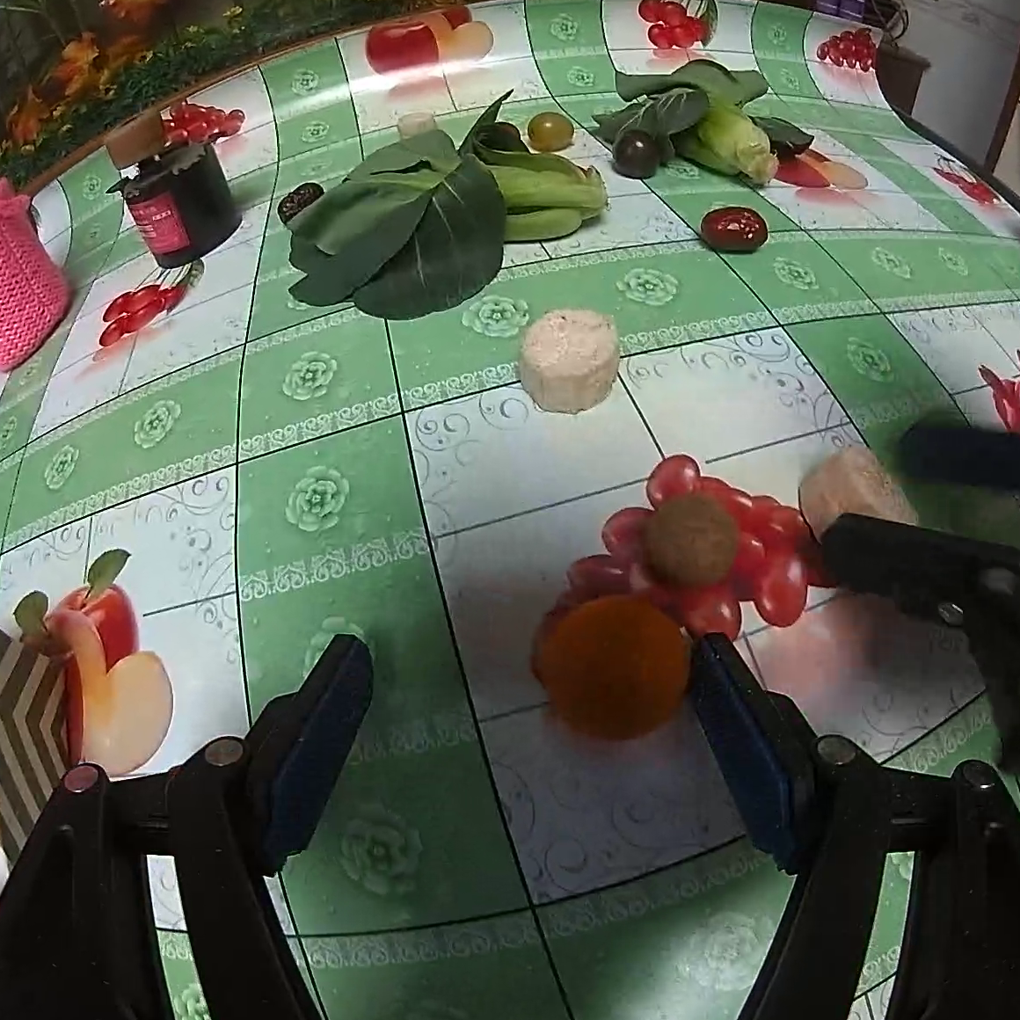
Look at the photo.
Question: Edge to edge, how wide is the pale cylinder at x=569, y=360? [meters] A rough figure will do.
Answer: ~0.03 m

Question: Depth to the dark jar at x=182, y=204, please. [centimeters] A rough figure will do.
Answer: ~20 cm

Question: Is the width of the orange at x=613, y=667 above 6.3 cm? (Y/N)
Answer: N

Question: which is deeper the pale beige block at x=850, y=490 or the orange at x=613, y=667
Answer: the pale beige block

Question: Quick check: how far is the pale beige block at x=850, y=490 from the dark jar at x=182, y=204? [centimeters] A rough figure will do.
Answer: ~31 cm

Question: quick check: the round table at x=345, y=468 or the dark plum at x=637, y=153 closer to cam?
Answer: the round table

